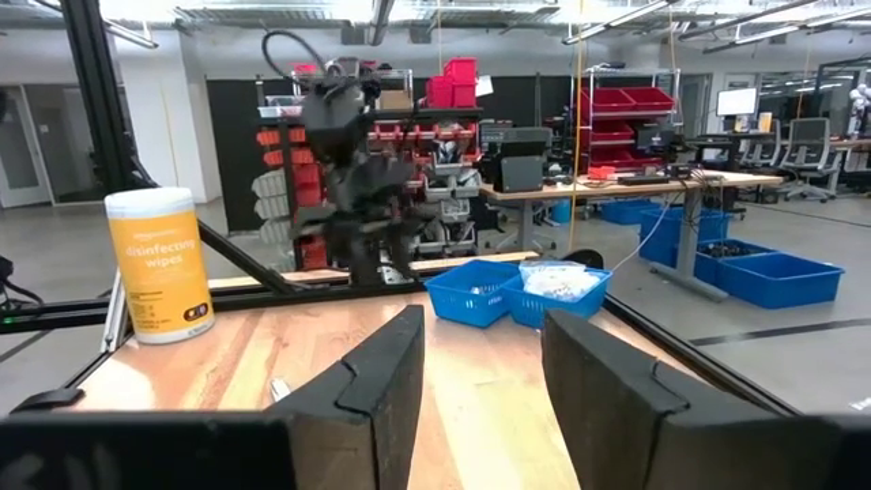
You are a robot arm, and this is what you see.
Operator: Next: overall length of the canister at pixel 158,266. Give it in inches.
Robot: 8.5 in
